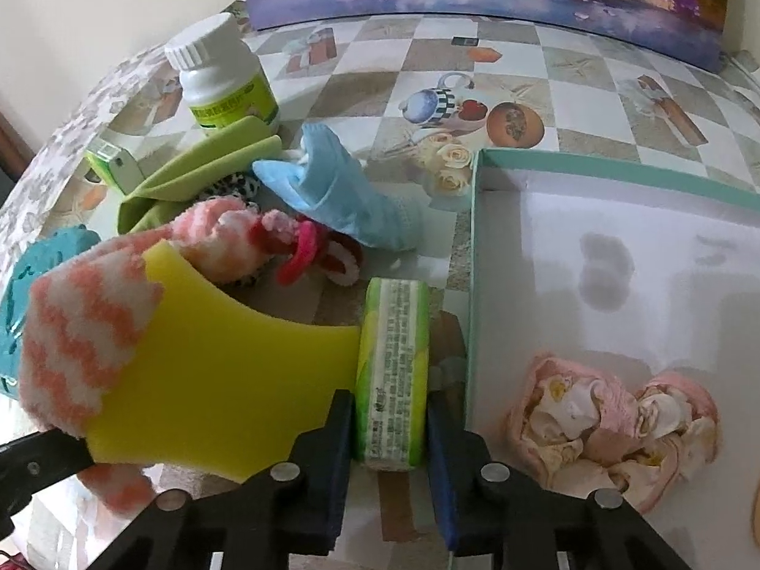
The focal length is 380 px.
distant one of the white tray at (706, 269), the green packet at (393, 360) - the white tray
